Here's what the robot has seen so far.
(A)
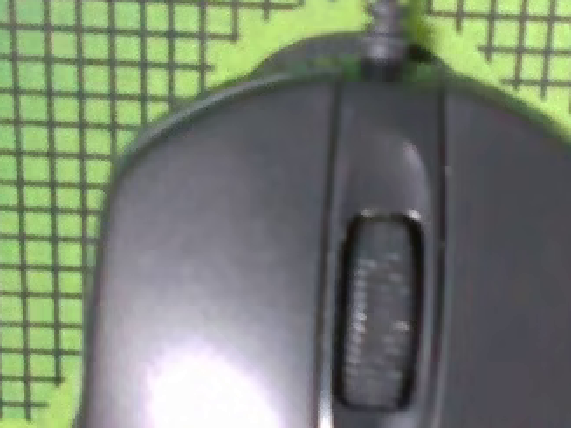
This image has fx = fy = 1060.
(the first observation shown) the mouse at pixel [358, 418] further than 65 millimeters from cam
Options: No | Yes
Yes
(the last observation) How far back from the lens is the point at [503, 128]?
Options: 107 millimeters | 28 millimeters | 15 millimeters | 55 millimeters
107 millimeters
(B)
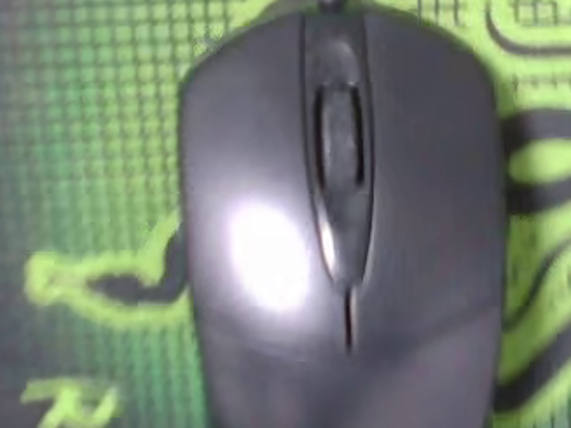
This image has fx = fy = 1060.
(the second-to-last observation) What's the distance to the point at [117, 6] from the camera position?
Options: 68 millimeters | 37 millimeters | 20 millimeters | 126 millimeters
126 millimeters
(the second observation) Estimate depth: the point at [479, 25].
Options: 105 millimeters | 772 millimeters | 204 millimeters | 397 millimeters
204 millimeters
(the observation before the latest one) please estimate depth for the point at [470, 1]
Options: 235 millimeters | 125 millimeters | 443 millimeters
125 millimeters
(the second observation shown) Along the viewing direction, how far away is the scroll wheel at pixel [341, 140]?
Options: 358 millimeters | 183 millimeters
183 millimeters
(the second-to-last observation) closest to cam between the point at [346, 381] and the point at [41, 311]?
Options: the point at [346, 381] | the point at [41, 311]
the point at [346, 381]
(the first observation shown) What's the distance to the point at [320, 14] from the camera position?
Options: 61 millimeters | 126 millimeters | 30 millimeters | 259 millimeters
126 millimeters
